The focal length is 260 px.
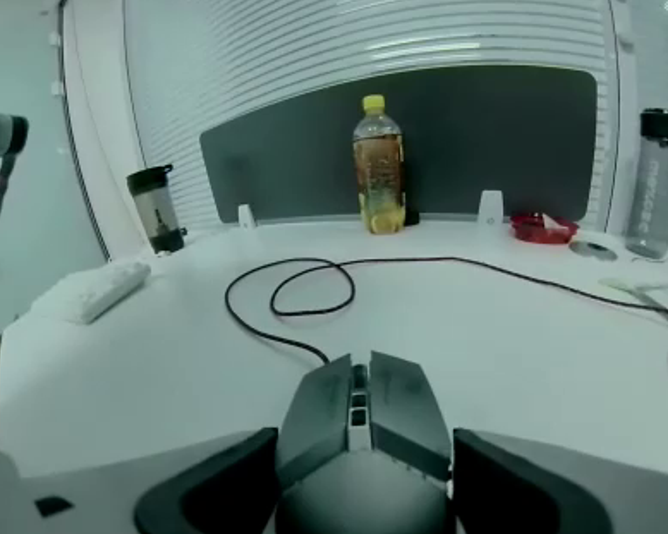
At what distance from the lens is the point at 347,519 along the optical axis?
0.06m

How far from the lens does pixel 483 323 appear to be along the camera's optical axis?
0.559 feet

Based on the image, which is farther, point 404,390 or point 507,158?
point 507,158

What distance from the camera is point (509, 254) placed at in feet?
0.91

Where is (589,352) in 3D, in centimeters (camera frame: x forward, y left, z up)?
(11.8, -17.0, -5.2)

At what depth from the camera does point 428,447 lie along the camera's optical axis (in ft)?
0.25

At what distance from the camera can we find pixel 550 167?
0.32m

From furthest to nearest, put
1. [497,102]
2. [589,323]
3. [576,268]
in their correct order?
[497,102] > [576,268] > [589,323]

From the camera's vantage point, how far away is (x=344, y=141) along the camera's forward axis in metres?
0.47

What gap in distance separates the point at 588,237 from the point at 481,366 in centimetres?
35.7

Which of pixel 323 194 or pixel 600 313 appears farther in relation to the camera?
pixel 323 194

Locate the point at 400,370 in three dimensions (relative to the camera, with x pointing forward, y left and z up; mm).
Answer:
(111, -31, -48)

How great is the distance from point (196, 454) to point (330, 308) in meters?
0.16

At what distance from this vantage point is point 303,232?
49.6cm

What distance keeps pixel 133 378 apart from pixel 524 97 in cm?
58.1

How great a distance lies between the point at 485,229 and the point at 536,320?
0.25 m

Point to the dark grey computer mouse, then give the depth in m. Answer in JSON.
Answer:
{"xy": [368, 510], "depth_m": 0.062}

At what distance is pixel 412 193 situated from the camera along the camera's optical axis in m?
0.45
